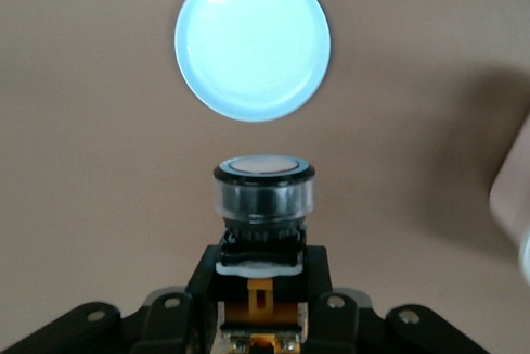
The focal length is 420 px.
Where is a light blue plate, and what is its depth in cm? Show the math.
Position in the image: (251, 43)
Endpoints: (175, 42), (330, 42)
Size in the image = 330 - 175 = 155 px
Real size ~ 18.6 cm
Distance from the camera = focal length * real size / size in the image = 420 * 18.6 / 155 = 50.4 cm
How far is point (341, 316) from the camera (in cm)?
11.1
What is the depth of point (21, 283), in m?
0.604
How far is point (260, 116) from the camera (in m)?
0.532
